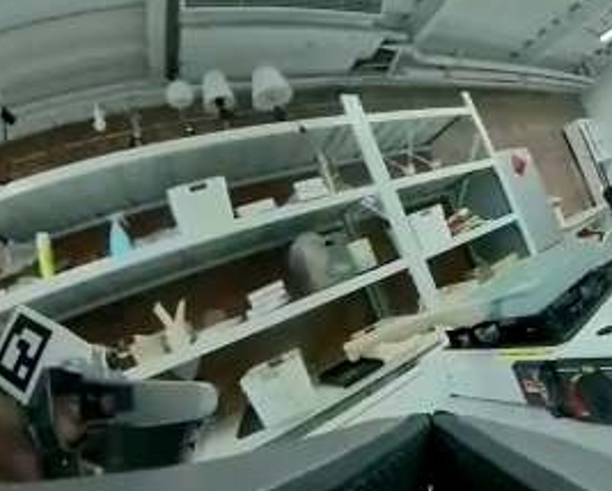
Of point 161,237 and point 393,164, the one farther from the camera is point 393,164.
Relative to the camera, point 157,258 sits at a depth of 4.9 ft.
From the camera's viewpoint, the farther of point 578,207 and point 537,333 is point 578,207.
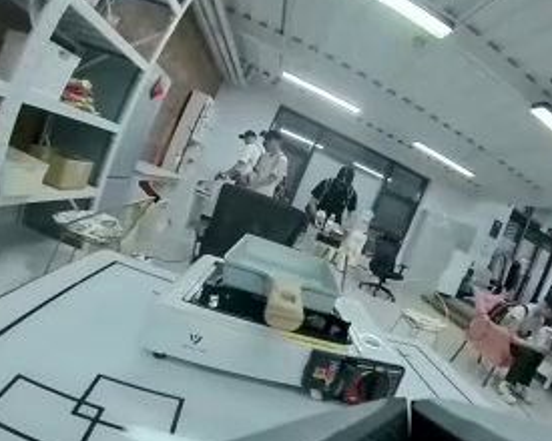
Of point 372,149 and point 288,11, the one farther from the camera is point 372,149.
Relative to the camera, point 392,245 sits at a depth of 13.6 ft.
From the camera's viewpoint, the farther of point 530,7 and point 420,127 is point 420,127.
